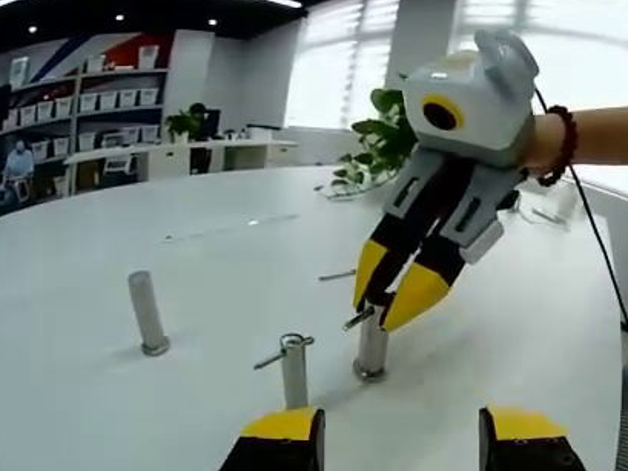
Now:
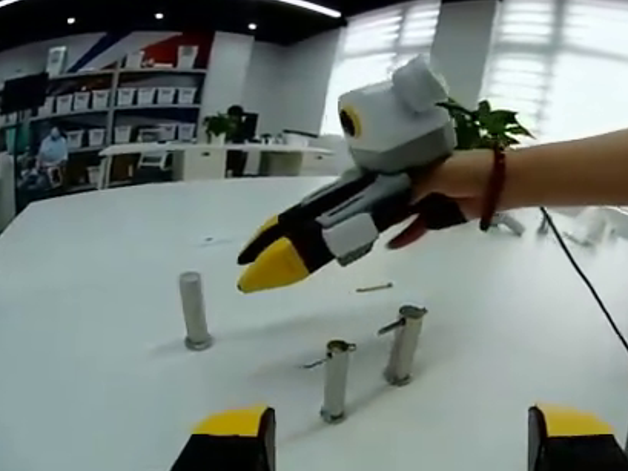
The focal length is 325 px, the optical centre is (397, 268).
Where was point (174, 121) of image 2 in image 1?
[137, 124]
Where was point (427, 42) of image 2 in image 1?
[389, 28]
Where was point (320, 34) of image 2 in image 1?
[280, 26]
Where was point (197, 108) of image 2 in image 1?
[159, 108]
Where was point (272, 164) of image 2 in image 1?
[236, 159]
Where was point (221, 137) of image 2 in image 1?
[184, 135]
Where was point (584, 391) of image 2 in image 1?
[570, 371]
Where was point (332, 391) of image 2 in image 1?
[292, 390]
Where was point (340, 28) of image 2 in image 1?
[300, 19]
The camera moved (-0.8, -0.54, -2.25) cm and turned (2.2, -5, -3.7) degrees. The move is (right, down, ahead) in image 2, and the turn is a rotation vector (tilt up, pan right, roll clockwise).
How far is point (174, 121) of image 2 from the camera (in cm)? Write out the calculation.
In image 1: (137, 124)
Lens distortion: too large to triangulate
Estimated depth ≈ 361.9 cm
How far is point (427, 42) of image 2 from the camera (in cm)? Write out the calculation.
In image 1: (389, 28)
Lens distortion: too large to triangulate
Estimated depth ≈ 275.9 cm
